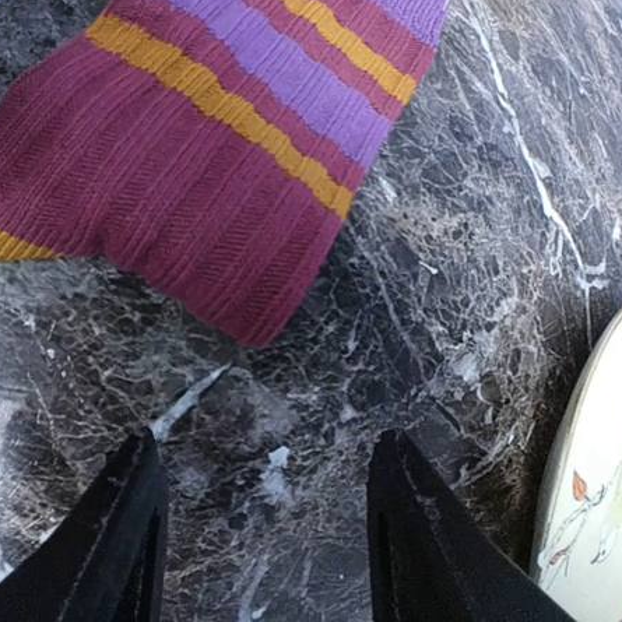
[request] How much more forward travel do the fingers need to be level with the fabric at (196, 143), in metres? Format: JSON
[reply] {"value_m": 0.052}
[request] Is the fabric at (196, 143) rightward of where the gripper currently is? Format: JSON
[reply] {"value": false}
